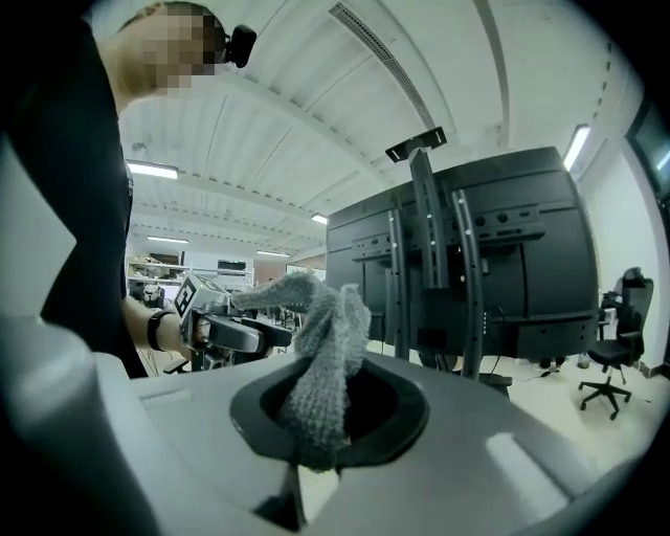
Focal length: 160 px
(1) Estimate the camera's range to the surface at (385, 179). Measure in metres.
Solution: 2.222 metres
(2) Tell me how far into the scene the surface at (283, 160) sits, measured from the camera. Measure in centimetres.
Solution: 183.9 centimetres
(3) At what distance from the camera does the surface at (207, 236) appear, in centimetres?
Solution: 411.7 centimetres
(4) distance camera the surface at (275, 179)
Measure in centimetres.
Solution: 221.7 centimetres
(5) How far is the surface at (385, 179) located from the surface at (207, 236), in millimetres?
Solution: 5182 millimetres
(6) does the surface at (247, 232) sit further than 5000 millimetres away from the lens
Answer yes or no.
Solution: no
